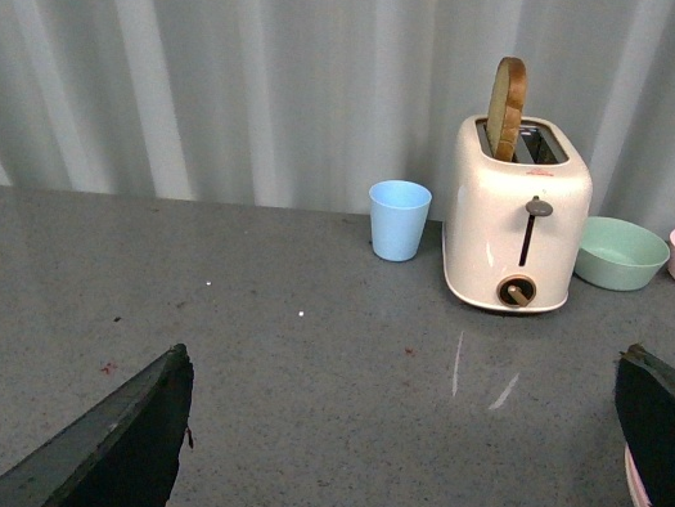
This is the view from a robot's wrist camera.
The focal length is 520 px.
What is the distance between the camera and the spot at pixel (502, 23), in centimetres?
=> 61.1
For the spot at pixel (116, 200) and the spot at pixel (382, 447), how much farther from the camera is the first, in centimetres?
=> 38.0
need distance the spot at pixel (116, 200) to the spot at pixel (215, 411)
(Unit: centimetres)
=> 47.4
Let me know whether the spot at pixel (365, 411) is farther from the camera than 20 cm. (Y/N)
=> Y
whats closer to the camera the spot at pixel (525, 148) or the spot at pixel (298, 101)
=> spot at pixel (525, 148)
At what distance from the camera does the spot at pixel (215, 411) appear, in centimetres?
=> 45.0
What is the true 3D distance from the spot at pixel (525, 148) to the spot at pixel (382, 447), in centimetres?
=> 36.6
